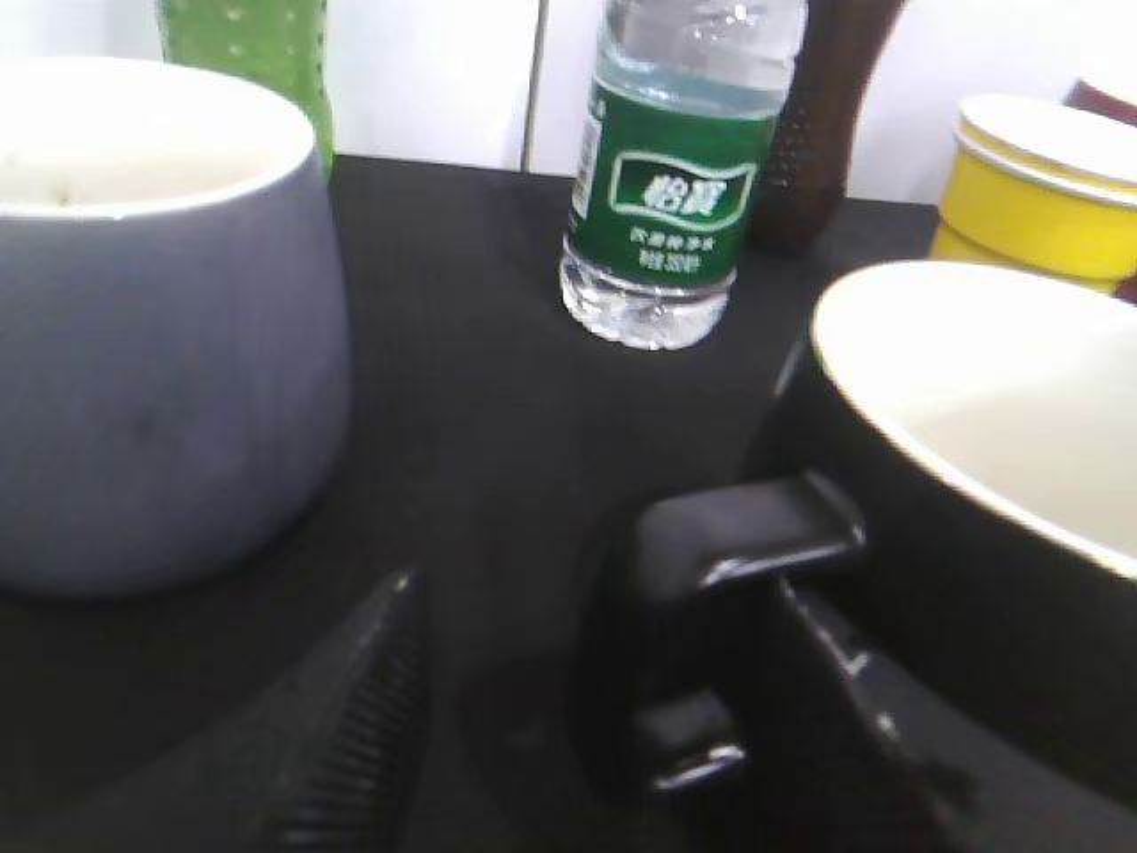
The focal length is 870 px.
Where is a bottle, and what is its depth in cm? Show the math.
Location: (693, 79)
Endpoints: (583, 150), (755, 180)
Size in pixels = √((755 − 583)² + (180 − 150)²) = 175 px
Real size ≈ 5.3 cm
Depth = focal length × real size ÷ size in pixels = 870 × 5.3 ÷ 175 = 26.3 cm
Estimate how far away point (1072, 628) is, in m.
0.099
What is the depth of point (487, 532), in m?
0.202
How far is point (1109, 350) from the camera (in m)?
0.157
